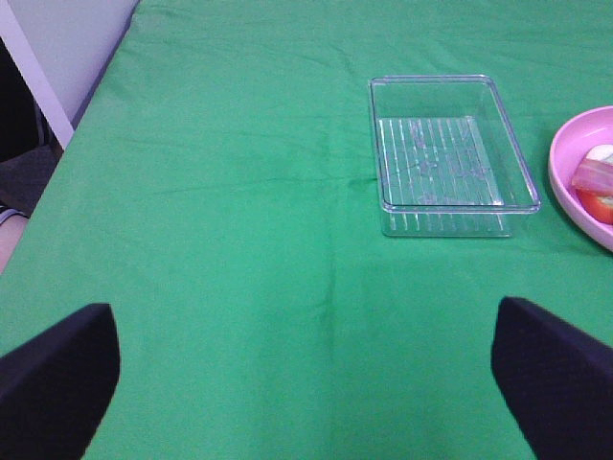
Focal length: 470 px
Q: distance from camera to the spot at pixel column 424, row 282?
Options: 41.0 centimetres | 24.3 centimetres | 14.4 centimetres
A: 41.0 centimetres
Q: Camera-to-spot at pixel column 220, row 291 range?
Options: 40.7 centimetres | 76.7 centimetres
A: 40.7 centimetres
Q: Which of the spot at pixel column 319, row 277 and the spot at pixel column 129, row 445 is at the front, depth-wise?
Options: the spot at pixel column 319, row 277 | the spot at pixel column 129, row 445
A: the spot at pixel column 129, row 445
Q: Depth of the spot at pixel column 193, row 234 from the viewer?
Options: 44.6 centimetres | 81.0 centimetres | 147.1 centimetres
A: 44.6 centimetres
Q: What margin of depth does the spot at pixel column 100, row 34 have over the spot at pixel column 34, row 266?
Options: 21.2 centimetres | 44.2 centimetres | 92.1 centimetres | 10.2 centimetres
A: 21.2 centimetres
Q: What is the direct line distance between the spot at pixel column 100, row 34 and the spot at pixel column 129, row 445?
Options: 27.6 centimetres | 99.1 centimetres | 52.3 centimetres | 187.8 centimetres
A: 52.3 centimetres
Q: Could you work out the distance between the spot at pixel column 220, row 291 and the spot at pixel column 319, row 277?
Options: 6.0 centimetres | 4.1 centimetres | 8.6 centimetres | 2.9 centimetres
A: 8.6 centimetres
Q: how far the spot at pixel column 34, row 266 from the spot at pixel column 424, row 282
Options: 69.3 centimetres | 17.2 centimetres | 34.5 centimetres
A: 34.5 centimetres
